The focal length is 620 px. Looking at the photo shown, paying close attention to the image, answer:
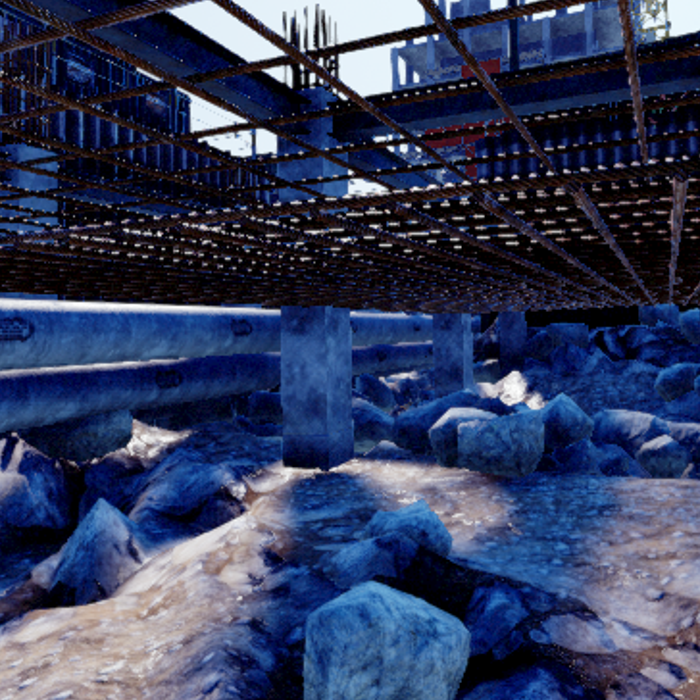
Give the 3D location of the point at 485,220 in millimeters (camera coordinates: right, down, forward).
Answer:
(458, -437, 1972)

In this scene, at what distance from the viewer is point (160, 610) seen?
13.7 ft

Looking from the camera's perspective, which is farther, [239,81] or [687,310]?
[687,310]

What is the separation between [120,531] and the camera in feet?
18.4

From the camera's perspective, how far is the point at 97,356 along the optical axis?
23.3 ft

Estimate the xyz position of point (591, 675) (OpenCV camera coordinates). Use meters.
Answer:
(1.12, 1.49, 2.80)

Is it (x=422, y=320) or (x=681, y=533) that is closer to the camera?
(x=681, y=533)

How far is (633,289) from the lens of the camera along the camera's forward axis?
5.67 m

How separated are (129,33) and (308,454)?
4.53 meters

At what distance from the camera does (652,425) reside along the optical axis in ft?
24.9

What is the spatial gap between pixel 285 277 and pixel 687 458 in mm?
5784

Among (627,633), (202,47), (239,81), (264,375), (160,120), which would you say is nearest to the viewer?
(627,633)

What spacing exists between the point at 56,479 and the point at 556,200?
7.20 m

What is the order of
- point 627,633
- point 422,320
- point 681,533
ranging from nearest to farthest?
point 627,633
point 681,533
point 422,320

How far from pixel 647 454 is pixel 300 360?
14.1 feet

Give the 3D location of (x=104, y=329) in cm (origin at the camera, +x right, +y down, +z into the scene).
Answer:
(-255, -26, 704)

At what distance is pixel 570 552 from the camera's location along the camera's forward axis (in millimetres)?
4026

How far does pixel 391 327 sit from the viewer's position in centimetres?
1341

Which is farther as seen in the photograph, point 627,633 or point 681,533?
point 681,533

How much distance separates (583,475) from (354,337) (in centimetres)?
655

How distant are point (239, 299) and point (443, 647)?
3626 mm

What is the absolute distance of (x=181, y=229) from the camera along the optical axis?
1.89 meters

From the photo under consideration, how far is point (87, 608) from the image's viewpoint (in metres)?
4.36
